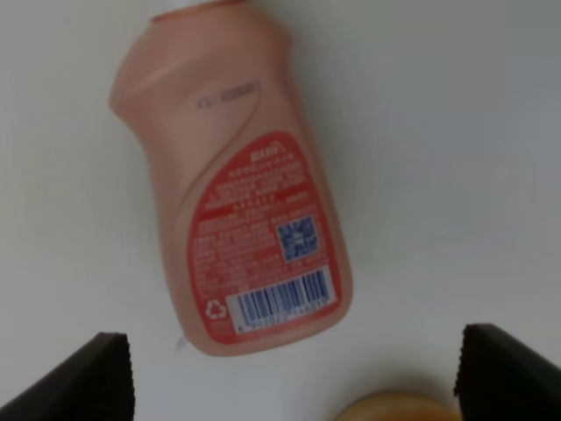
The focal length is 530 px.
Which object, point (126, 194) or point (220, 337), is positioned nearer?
point (220, 337)

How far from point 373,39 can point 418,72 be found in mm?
19

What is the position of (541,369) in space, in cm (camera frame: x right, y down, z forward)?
(4.4, 2.7, 9.0)

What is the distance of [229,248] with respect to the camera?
0.141 m

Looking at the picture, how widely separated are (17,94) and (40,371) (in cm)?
9.5

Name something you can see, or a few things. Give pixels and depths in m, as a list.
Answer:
- pink bottle (237, 201): 0.138 m

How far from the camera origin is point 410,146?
186 millimetres

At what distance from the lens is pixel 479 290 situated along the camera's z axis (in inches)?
8.03

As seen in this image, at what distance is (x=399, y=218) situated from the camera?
0.629 feet

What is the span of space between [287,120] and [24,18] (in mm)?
87

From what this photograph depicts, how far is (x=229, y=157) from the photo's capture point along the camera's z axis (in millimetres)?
136

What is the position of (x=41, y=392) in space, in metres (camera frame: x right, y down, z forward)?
(-0.038, 0.029, 0.086)

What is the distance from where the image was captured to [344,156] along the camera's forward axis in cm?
18.3

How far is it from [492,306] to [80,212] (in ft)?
0.507

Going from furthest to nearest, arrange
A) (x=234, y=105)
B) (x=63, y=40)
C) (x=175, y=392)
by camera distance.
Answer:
(x=175, y=392) > (x=63, y=40) > (x=234, y=105)

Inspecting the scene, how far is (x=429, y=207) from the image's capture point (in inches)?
7.57

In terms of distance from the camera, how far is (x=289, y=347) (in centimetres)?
19.9

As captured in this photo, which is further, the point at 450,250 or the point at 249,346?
the point at 450,250
